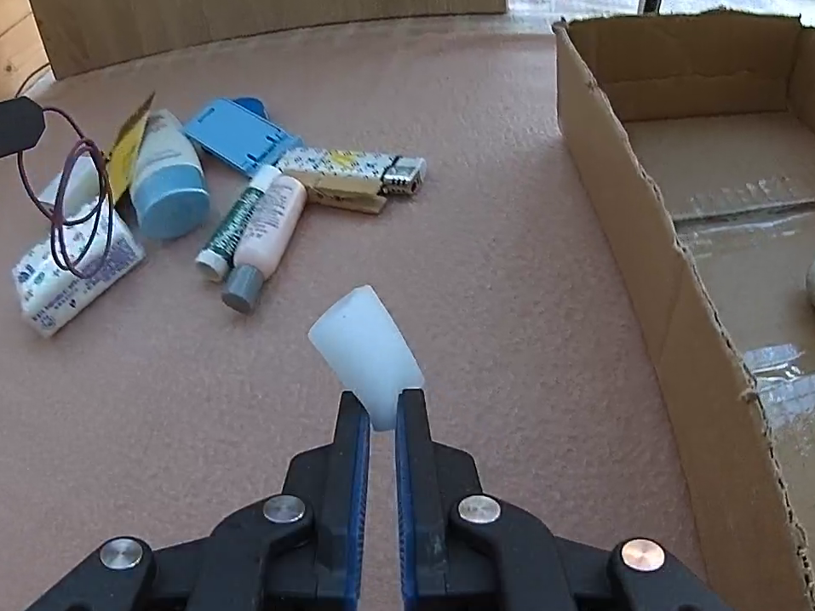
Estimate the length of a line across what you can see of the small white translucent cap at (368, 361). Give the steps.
Real size ~ 1.8 cm
Edges: (340, 382), (403, 337)
Size in the image = sqrt((403 - 340)**2 + (382 - 337)**2) = 77 px
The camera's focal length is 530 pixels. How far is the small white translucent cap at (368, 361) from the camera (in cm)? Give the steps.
Distance = focal length * real size / size in the image = 530 * 1.8 / 77 = 12.4 cm
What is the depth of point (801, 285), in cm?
17.1
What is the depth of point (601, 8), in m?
0.366
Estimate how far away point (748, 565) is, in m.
0.093
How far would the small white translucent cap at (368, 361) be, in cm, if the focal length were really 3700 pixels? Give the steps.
Distance = focal length * real size / size in the image = 3700 * 1.8 / 77 = 86.5 cm
